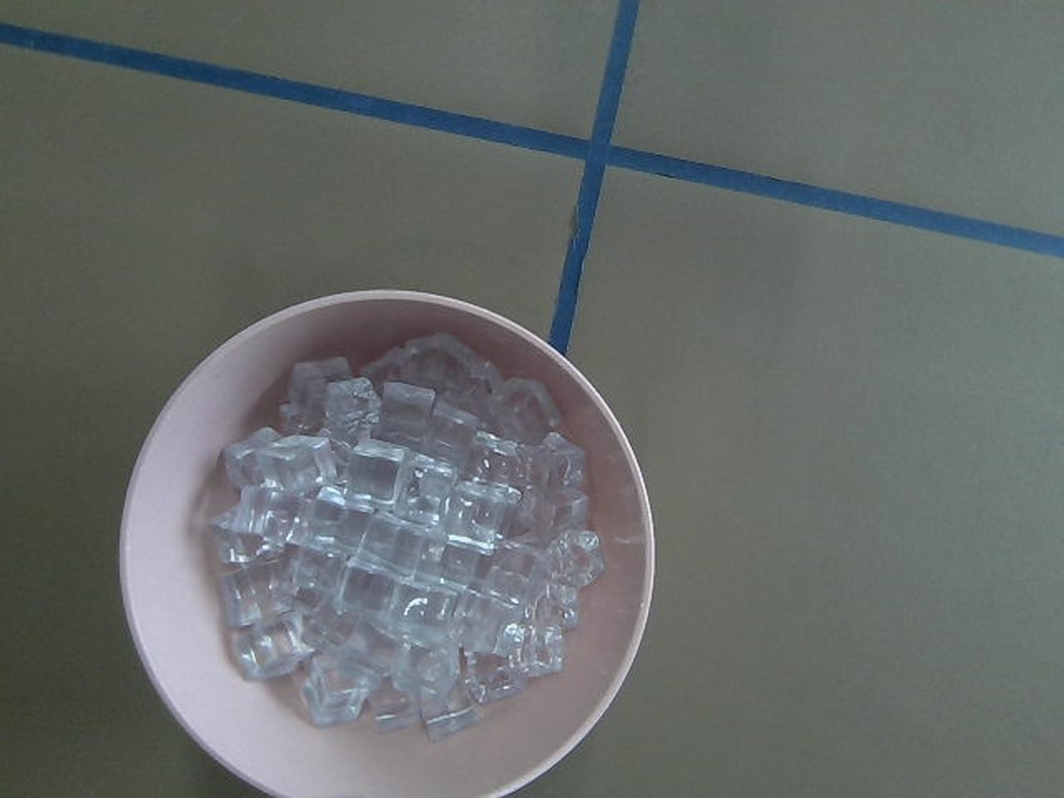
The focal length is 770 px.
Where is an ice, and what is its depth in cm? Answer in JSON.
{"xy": [404, 403], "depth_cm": 33.8}
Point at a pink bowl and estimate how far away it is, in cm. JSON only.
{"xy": [253, 727], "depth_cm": 31.6}
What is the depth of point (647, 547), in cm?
29.3
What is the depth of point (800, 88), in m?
0.386
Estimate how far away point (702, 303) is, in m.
0.387
